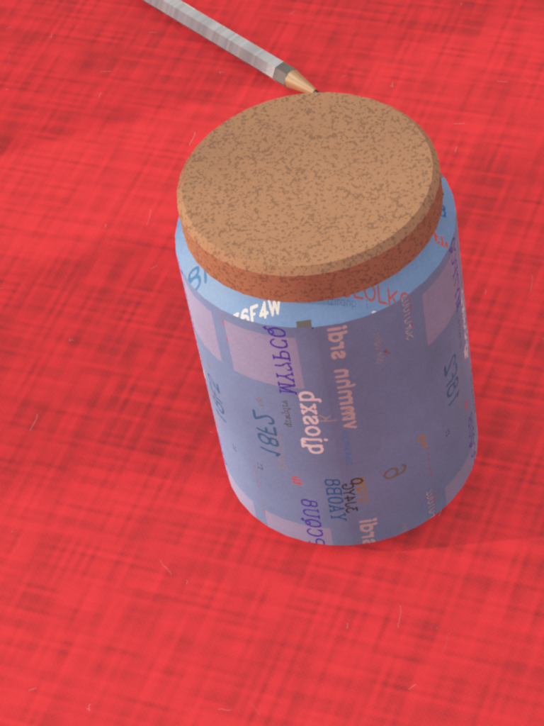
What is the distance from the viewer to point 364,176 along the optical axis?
0.655 m

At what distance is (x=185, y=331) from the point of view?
2.638ft

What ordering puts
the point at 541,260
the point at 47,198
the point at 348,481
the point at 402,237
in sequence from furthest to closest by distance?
the point at 47,198 > the point at 541,260 > the point at 348,481 > the point at 402,237

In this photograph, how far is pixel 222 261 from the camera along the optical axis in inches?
25.27

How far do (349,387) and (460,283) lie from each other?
0.050m

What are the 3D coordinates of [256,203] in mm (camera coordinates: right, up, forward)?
(-5, 47, 653)

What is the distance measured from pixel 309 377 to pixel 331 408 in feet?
0.050

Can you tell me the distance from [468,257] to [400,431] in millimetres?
141

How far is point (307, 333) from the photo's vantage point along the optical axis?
646mm

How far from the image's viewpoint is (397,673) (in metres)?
0.692

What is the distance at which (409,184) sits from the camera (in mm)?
650

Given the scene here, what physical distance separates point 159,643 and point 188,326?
14.0 centimetres

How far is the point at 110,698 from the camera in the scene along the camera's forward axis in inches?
27.56

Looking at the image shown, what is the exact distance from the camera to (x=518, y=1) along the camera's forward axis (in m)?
0.905

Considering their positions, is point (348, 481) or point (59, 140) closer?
point (348, 481)

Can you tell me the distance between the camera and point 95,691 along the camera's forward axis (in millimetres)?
703

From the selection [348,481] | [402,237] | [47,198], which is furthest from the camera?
[47,198]

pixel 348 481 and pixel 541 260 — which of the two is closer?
pixel 348 481

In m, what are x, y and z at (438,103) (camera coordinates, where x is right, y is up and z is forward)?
(0.065, 0.102, 0.869)

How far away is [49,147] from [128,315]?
103 millimetres

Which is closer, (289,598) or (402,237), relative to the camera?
(402,237)

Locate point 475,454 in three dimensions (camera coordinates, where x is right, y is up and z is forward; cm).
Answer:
(6.8, -3.1, 73.8)

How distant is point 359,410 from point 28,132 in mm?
273
